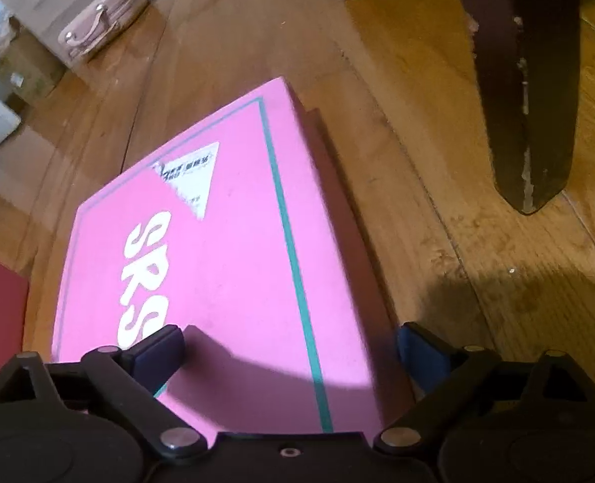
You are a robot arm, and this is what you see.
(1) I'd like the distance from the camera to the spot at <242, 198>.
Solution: 15.9 cm
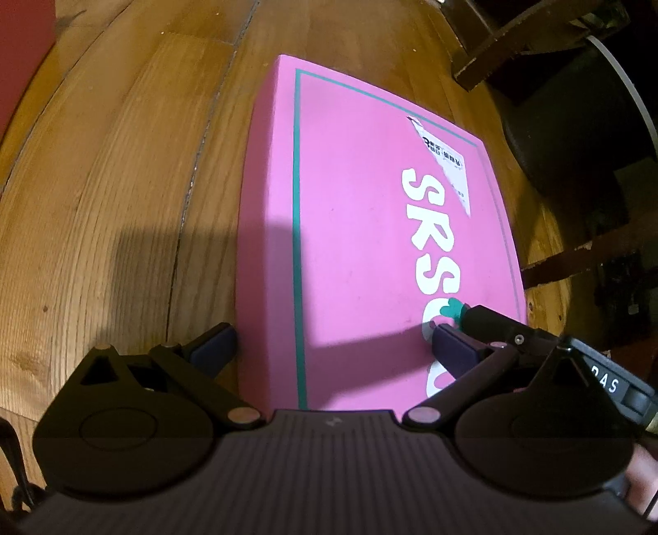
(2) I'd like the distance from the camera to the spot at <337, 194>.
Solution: 14.6 cm
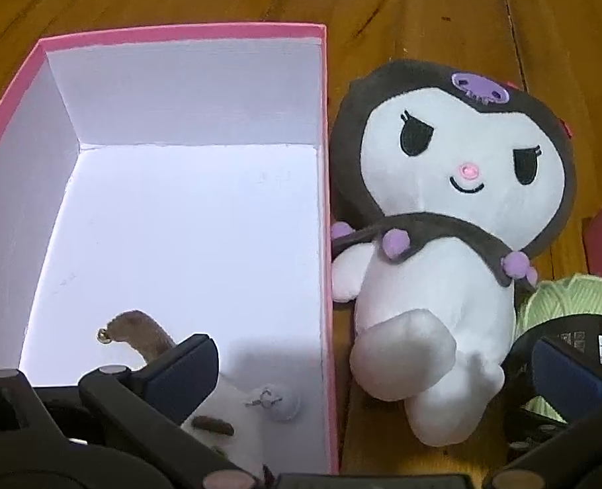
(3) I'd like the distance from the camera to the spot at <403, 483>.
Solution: 6.0 cm
